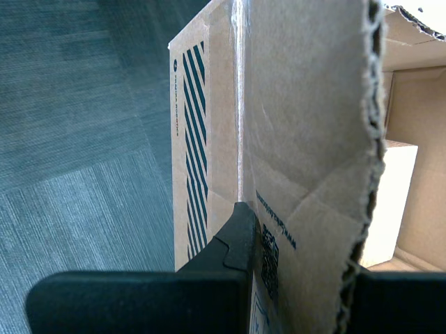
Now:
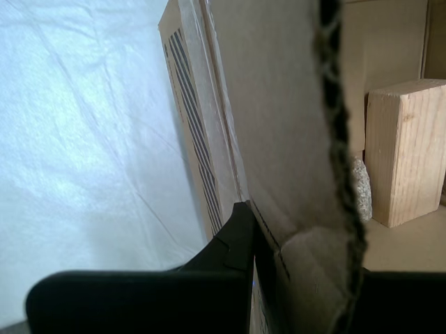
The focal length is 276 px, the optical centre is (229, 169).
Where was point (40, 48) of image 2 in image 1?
out of view
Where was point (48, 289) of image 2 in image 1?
on the gripper
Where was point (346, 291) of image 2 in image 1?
on the gripper
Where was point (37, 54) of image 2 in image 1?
out of view
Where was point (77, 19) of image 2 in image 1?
out of view
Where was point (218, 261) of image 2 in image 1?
on the gripper
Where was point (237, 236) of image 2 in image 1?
on the gripper
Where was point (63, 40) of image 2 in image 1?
out of view
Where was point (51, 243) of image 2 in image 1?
out of view
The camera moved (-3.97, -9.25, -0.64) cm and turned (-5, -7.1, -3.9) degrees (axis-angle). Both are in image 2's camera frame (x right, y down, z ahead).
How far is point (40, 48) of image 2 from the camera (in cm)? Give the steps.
Same point in image 1: out of view, so can't triangulate
Estimated depth ~ 20.1 cm
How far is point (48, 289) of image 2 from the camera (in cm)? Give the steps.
Same point in image 1: it moves with the camera, so can't triangulate
Estimated depth ~ 3.4 cm
